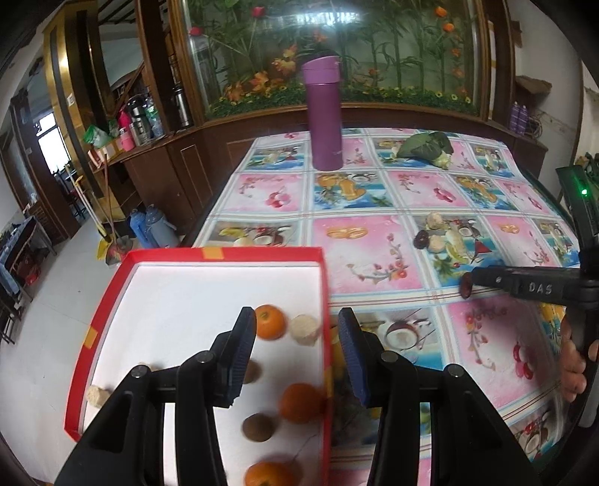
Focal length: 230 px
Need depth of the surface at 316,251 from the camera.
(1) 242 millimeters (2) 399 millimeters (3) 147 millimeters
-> (1)
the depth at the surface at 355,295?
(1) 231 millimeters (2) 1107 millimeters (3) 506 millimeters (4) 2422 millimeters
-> (1)
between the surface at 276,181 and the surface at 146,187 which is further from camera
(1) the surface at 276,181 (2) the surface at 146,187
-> (2)
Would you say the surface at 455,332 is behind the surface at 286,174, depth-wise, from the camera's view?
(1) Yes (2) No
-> (2)
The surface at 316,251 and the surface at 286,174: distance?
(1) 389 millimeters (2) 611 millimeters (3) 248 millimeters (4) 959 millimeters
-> (3)
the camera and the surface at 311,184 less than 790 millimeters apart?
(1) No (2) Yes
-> (2)
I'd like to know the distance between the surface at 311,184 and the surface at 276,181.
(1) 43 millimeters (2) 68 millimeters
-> (2)
